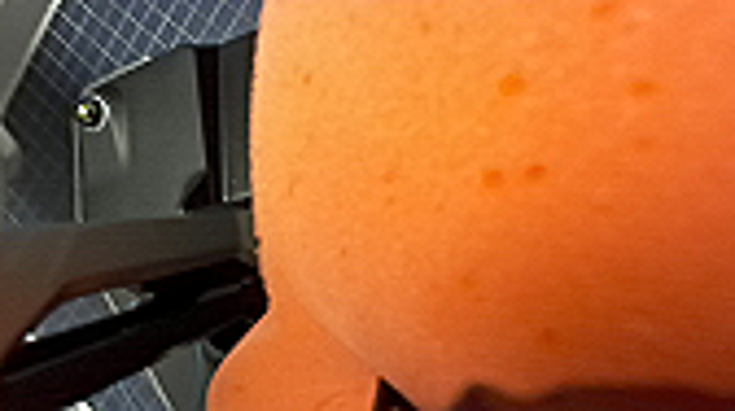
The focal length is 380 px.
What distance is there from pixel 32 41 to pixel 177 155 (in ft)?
2.713

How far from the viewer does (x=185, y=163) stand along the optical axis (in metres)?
0.491

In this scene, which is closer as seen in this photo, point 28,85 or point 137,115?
point 137,115

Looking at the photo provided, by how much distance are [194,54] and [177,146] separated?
126 mm

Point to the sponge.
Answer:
(492, 185)

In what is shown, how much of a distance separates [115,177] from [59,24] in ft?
2.380

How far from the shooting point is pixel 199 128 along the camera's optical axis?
49.4cm

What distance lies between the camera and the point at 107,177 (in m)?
0.534

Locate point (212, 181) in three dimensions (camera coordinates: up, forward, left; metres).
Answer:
(0.035, 0.491, 0.186)

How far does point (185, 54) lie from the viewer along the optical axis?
0.508 m

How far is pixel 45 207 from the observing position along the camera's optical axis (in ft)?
3.259

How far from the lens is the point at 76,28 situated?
935 millimetres

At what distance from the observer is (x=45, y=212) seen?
993mm

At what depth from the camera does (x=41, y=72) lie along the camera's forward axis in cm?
97.5

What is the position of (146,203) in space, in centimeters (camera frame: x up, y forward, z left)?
(0.7, 50.3, 27.8)

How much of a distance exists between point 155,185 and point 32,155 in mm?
779

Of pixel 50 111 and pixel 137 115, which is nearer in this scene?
pixel 137 115
